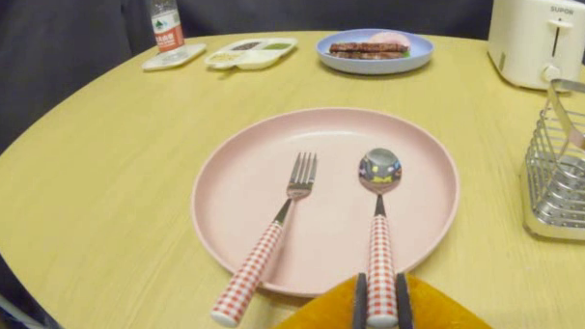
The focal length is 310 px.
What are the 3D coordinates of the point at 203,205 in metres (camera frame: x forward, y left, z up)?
(0.224, 0.068, -0.035)

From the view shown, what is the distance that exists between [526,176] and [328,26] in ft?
2.38

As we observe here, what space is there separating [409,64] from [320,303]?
0.40 meters

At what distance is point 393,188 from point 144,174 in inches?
10.00

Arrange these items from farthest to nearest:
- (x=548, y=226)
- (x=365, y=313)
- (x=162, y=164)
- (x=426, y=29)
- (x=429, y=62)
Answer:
(x=426, y=29), (x=429, y=62), (x=162, y=164), (x=548, y=226), (x=365, y=313)

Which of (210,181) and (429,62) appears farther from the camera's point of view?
(429,62)

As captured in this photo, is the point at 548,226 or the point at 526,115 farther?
the point at 526,115

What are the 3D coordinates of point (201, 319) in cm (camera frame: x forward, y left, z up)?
(16.4, 6.6, -10.8)

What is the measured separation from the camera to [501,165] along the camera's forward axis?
0.24 m

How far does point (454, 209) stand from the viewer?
0.558 feet

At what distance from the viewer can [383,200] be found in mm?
221

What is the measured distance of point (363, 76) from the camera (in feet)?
1.44

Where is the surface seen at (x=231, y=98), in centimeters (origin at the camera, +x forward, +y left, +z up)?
(42.7, 9.1, 10.2)

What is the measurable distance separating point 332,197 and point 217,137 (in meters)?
0.17

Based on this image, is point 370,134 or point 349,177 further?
point 370,134

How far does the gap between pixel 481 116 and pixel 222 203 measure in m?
0.30

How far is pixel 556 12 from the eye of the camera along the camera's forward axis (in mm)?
249

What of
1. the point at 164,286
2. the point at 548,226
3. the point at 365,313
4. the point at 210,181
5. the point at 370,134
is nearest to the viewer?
the point at 365,313

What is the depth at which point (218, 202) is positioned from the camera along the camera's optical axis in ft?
0.78

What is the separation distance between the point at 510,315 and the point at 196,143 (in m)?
0.34

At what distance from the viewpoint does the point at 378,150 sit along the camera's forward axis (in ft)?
0.83

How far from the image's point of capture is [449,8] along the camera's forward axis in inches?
24.42

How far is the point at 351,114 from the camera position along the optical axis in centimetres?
29.1
